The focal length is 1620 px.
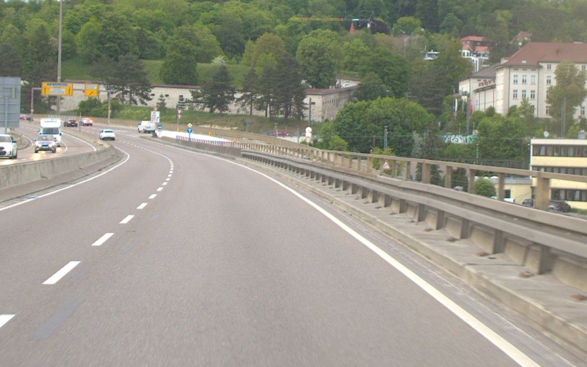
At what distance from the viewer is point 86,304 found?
566 inches

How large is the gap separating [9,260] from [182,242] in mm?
3889

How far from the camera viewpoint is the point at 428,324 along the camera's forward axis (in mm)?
13063

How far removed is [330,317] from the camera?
13533 millimetres

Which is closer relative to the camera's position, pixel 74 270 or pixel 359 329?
pixel 359 329

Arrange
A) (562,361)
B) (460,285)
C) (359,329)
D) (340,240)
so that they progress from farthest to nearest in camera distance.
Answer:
(340,240), (460,285), (359,329), (562,361)

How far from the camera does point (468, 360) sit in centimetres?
1107

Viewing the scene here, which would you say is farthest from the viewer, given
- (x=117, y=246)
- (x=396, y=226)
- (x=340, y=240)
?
(x=396, y=226)

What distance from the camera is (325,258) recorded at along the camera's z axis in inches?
785

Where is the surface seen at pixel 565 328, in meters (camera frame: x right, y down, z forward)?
(2.02, 1.07, 12.11)

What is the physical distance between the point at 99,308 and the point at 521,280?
13.2 feet

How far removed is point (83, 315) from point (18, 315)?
0.56 m

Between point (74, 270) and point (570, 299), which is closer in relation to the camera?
point (570, 299)

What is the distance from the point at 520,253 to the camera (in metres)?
18.1

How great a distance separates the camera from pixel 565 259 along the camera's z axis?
611 inches

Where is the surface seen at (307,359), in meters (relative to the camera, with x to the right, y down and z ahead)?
(0.10, 1.18, 10.97)

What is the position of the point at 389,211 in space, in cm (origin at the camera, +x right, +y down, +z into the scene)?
(173, 49, 2918)

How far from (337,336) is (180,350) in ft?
4.77

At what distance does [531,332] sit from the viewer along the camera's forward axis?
41.6 feet

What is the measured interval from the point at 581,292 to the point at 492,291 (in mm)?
1468

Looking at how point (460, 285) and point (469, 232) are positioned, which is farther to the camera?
point (469, 232)

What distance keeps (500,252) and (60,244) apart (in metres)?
6.69

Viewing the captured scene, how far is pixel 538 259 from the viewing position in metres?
17.0
